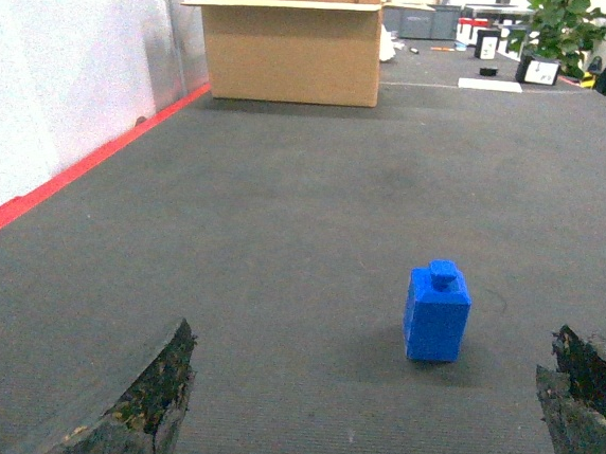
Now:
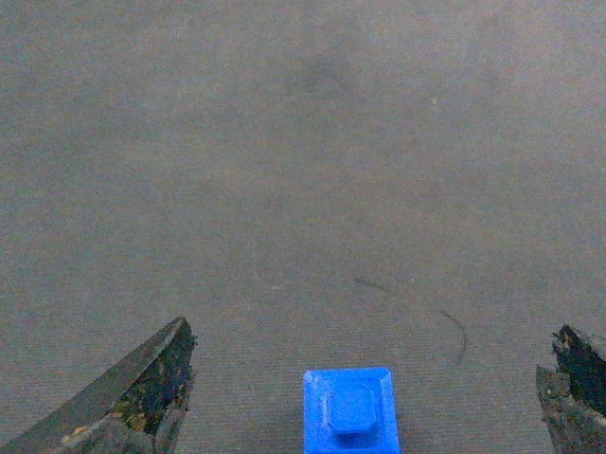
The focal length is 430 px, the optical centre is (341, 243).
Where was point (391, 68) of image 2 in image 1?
[442, 177]
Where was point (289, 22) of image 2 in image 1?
[371, 152]
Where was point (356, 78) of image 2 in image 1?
[419, 180]
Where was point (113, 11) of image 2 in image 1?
[254, 140]
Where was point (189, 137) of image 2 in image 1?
[310, 200]
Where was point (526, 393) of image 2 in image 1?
[548, 329]
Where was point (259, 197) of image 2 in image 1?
[359, 229]
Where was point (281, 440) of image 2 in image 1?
[386, 336]
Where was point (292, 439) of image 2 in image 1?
[394, 336]
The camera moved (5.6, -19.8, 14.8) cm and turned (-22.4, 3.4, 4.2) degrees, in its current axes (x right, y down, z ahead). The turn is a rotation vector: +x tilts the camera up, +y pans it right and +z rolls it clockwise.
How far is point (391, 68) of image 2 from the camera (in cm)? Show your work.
Match in image 1: (442, 177)
Lens distortion: small
Without the rotation = (442, 177) rotated by (22.4, -3.4, -4.2) degrees = (416, -22)
Parallax in y = -22 - 68 = -90 px
Pixels from centre = -22 - 243 = -265 px
Depth = (focal length · move down - pixels from centre · move ahead) / parallax = (430 · (-19.8) - (-265) · 14.8) / (-90) = (-8514 - (-3922)) / (-90) = -4592 / (-90) = 51.0 cm
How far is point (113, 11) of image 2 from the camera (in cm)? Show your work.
Match in image 1: (254, 140)
Lens distortion: small
Without the rotation = (254, 140) rotated by (22.4, -3.4, -4.2) degrees = (191, -62)
Parallax in x = 191 - 113 = 78 px
Pixels from centre = 191 - 341 = -150 px
Depth = (focal length · move right - pixels from centre · move ahead) / parallax = (430 · 5.6 - (-150) · 14.8) / 78 = (2408 - (-2220)) / 78 = 4628 / 78 = 59.3 cm
